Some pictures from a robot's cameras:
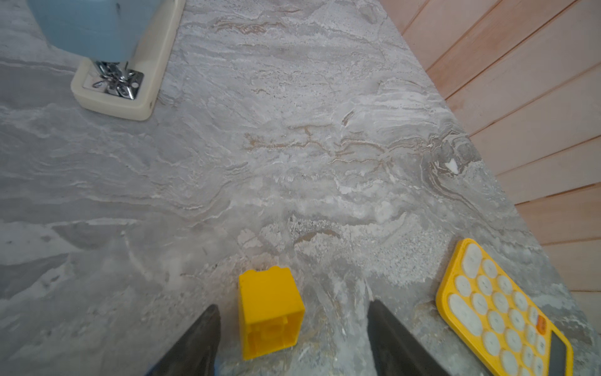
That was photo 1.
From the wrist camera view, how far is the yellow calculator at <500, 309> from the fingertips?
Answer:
21.5 cm
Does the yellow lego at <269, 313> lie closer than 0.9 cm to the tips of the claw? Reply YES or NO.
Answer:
NO
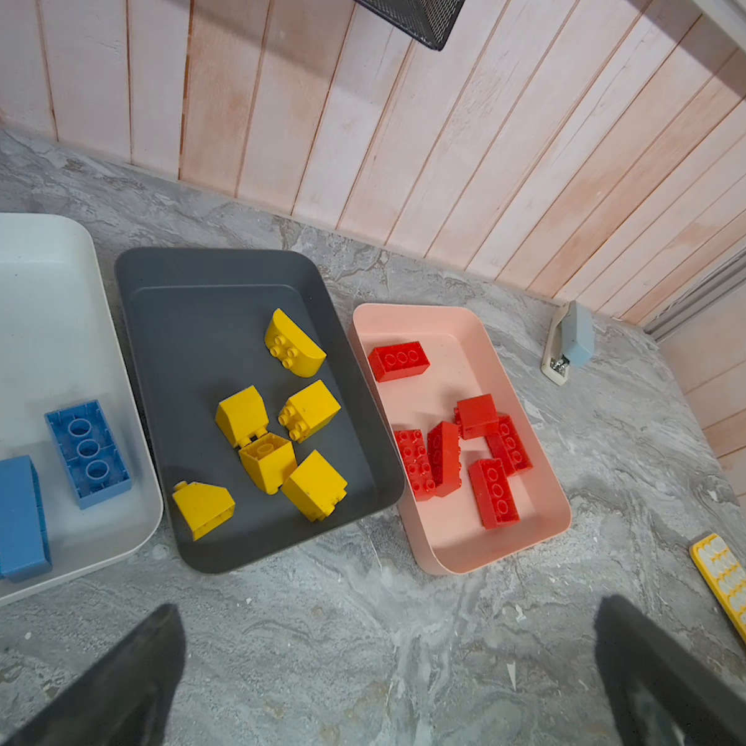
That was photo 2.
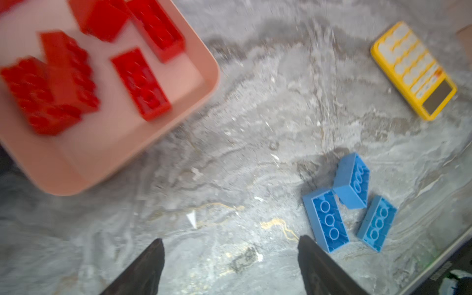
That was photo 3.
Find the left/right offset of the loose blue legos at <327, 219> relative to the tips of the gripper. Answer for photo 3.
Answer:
12.1 cm to the right
